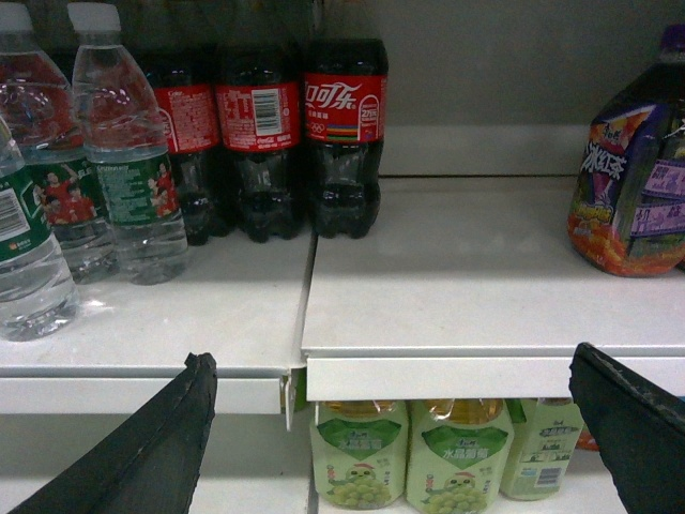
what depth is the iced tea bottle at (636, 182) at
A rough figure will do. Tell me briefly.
339 mm from the camera.
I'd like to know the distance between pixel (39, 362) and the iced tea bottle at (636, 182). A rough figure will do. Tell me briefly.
~470 mm
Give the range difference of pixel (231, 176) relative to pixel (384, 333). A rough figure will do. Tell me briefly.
Pixel (231, 176) sits 117 mm further back.
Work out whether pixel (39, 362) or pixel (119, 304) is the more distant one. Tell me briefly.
It would be pixel (119, 304).
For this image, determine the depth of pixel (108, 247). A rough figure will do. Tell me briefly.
Roughly 386 mm from the viewpoint.
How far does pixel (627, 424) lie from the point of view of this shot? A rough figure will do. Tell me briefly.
Looks like 83 mm.
